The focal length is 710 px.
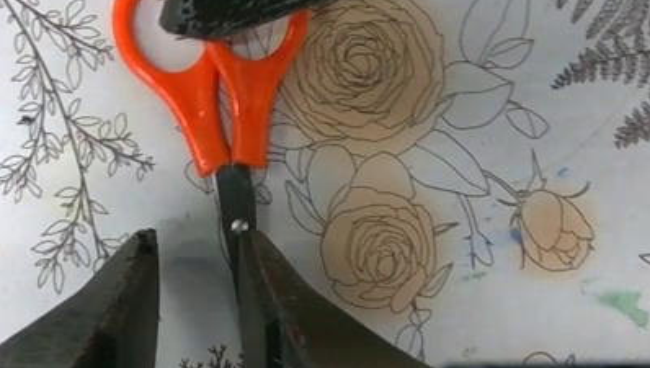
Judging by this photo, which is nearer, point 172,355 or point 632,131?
point 172,355

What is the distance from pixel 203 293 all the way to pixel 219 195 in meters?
0.022

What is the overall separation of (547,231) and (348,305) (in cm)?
4.8

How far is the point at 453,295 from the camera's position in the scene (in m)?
0.165

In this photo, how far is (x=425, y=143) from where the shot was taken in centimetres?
16.5

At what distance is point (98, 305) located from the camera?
9.8cm

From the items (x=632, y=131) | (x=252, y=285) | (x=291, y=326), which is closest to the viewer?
(x=291, y=326)

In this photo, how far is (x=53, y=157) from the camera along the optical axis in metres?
0.148

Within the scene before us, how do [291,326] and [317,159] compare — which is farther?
[317,159]

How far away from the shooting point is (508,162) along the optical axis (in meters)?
0.169

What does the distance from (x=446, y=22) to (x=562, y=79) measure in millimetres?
30

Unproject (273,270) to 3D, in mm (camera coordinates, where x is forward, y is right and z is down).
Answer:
(118, -9, 14)

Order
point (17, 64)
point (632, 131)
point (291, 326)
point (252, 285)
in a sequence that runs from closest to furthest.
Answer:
point (291, 326)
point (252, 285)
point (17, 64)
point (632, 131)

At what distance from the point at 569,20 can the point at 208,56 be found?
84mm

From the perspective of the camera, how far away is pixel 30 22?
14.8 cm

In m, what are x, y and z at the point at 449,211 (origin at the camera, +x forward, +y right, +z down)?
(0.166, 0.027, 0.006)

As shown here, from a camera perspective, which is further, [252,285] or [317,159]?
[317,159]

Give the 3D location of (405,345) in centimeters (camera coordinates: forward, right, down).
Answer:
(16.3, 1.7, 3.6)

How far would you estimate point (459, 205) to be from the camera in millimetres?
166

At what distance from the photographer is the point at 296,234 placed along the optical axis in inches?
6.25

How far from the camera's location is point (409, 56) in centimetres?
16.5

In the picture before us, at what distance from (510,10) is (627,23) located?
0.091ft

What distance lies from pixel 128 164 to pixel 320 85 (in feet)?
0.153
